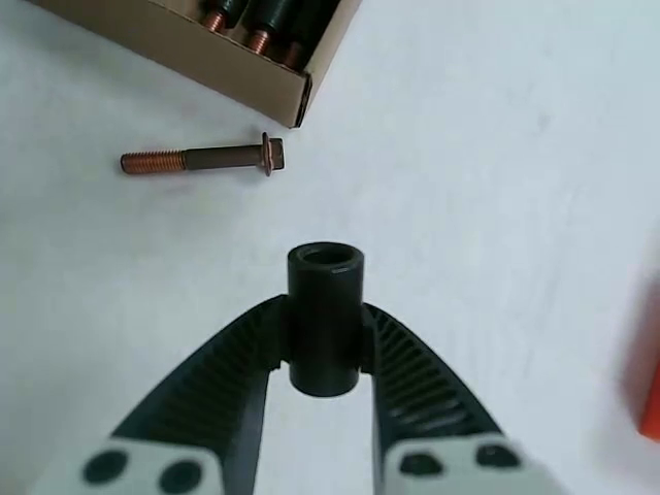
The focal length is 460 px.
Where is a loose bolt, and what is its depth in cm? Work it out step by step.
Position in the image: (205, 158)
Endpoints: (130, 153), (283, 153)
Span in the image = 283 - 130 = 153 px
Real span ≈ 7.0 cm
Distance from the camera = focal length · real span / span in the image = 460 · 7.0 / 153 = 21.0 cm
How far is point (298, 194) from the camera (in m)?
0.23
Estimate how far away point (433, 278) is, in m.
0.24
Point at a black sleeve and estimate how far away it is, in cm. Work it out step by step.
Position in the image: (323, 315)
Endpoints: (328, 241), (328, 397)
Span in the image = 397 - 241 = 156 px
Real span ≈ 4.5 cm
Distance from the camera = focal length · real span / span in the image = 460 · 4.5 / 156 = 13.3 cm
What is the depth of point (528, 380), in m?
0.24
